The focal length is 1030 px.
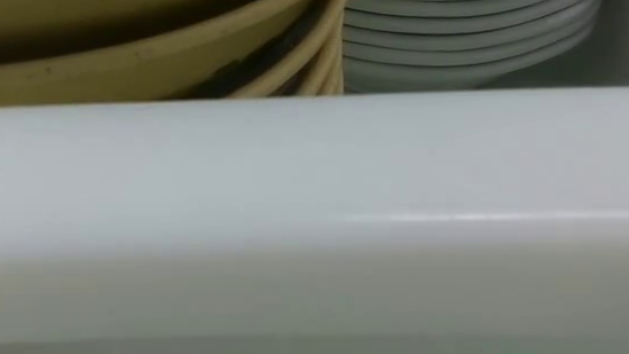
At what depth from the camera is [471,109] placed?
14.3cm

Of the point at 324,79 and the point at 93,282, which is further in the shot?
the point at 324,79

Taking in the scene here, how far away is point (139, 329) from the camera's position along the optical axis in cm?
13.4

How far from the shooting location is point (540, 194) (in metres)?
0.134

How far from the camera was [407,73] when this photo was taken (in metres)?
0.381

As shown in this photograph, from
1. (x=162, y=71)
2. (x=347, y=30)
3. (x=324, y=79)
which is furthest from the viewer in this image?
(x=347, y=30)

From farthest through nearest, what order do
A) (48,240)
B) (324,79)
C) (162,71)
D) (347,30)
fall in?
(347,30)
(324,79)
(162,71)
(48,240)

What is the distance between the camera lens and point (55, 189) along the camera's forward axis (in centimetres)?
12.6

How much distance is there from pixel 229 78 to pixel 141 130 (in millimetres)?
56

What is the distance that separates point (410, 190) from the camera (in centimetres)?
13.1

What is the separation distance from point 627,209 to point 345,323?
3.7 centimetres

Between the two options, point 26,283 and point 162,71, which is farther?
point 162,71

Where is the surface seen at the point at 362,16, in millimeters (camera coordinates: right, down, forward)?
(16, -56, 369)

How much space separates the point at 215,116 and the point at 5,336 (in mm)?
40

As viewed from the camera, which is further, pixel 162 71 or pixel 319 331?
pixel 162 71

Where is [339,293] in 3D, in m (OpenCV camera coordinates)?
(0.003, 0.015, 0.133)

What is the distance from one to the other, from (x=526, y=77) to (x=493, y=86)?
2.6 centimetres

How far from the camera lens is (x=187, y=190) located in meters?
0.128

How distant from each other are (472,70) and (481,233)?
0.259 m

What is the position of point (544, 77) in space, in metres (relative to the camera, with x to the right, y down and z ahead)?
(0.089, -0.039, 0.427)

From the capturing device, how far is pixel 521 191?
0.438ft

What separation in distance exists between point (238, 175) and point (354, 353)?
34 mm

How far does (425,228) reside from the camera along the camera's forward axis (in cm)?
12.9
